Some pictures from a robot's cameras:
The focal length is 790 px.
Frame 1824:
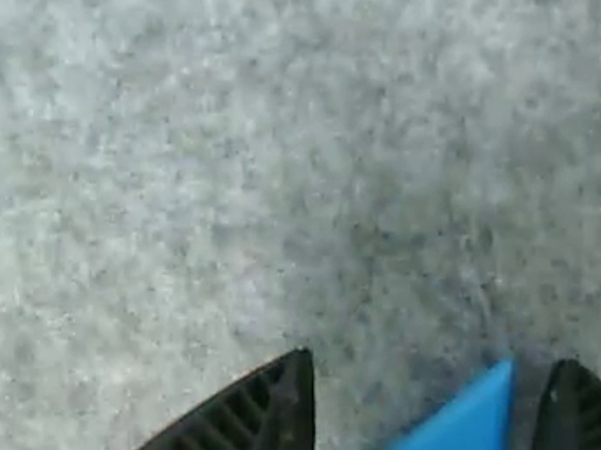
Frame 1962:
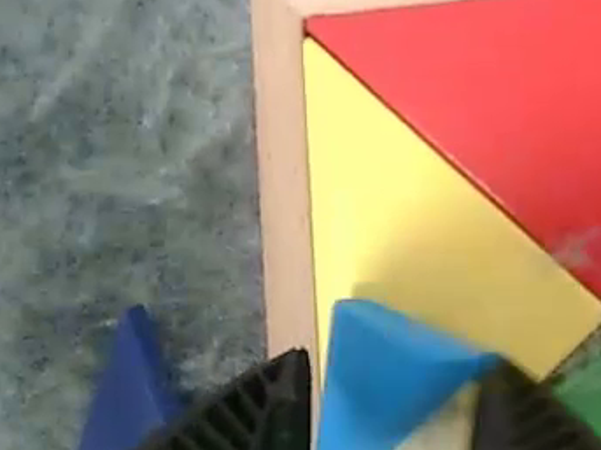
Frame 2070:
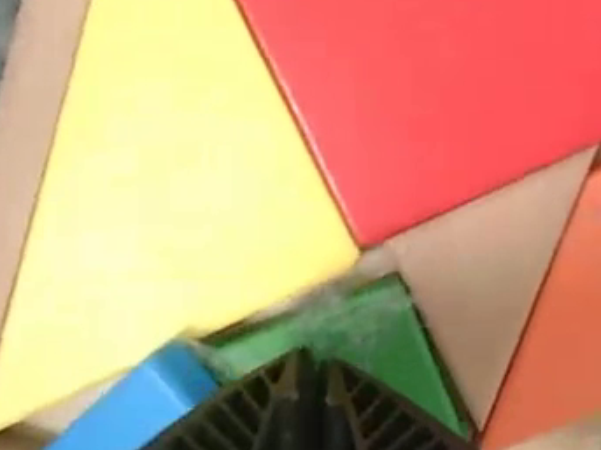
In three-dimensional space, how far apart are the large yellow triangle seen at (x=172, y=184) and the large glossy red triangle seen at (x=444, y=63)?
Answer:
approx. 0.048 metres
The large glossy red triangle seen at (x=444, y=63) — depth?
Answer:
approx. 0.123 metres
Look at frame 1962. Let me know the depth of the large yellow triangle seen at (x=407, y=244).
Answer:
approx. 0.145 metres
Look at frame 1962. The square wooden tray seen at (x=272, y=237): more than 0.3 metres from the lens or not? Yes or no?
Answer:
no
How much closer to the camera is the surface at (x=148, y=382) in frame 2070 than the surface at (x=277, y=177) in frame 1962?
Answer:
0.025 metres
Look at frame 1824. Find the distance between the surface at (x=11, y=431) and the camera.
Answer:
approx. 0.143 metres
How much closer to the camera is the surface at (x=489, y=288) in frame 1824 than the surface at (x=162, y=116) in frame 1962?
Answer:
0.051 metres
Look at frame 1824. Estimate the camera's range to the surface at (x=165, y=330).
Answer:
approx. 0.136 metres
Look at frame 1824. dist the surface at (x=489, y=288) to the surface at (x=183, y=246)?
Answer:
approx. 0.051 metres
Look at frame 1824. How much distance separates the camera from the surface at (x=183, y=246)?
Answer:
approx. 0.134 metres
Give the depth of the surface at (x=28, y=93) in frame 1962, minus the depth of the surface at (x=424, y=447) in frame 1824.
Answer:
0.072 metres
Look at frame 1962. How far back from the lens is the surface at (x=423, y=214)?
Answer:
approx. 0.144 metres
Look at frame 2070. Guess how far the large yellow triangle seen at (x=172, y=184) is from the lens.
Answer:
approx. 0.132 metres
